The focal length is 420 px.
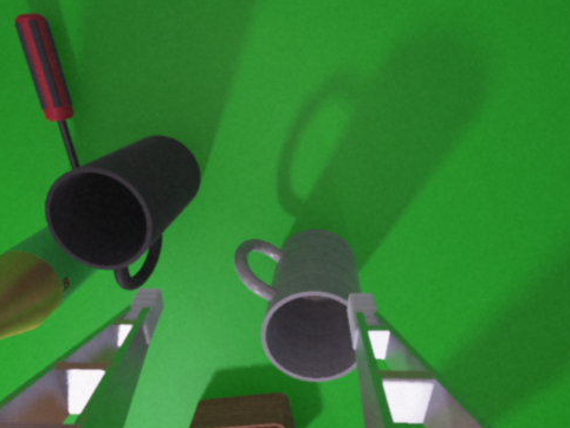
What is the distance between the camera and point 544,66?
11.98 inches

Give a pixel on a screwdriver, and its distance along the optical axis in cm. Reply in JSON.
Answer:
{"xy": [46, 75], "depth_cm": 31.2}

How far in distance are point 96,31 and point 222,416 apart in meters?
0.36

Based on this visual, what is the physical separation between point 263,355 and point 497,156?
0.911 ft

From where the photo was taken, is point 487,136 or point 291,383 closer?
point 487,136

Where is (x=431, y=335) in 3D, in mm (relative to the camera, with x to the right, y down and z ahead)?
(136, 113, 390)

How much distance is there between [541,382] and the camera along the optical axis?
1.306ft

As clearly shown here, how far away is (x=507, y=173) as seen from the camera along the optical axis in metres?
0.33

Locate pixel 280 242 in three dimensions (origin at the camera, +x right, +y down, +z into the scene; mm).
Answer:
(-4, 26, 369)

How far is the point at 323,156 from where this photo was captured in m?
0.34

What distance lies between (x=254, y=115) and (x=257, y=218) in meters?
0.09

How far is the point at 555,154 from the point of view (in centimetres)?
32.5

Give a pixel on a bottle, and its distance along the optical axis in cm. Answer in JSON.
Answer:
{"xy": [26, 286], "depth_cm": 26.1}

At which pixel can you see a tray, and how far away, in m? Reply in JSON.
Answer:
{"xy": [244, 416], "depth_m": 0.405}

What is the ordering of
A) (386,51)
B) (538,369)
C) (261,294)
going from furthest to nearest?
(538,369)
(386,51)
(261,294)

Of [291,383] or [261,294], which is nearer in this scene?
[261,294]

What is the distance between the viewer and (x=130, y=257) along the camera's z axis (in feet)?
0.87

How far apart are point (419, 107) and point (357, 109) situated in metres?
0.05

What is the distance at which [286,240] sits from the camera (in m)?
0.37

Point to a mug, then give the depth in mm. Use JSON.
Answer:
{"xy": [306, 322], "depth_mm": 348}

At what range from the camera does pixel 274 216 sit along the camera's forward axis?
0.36 m
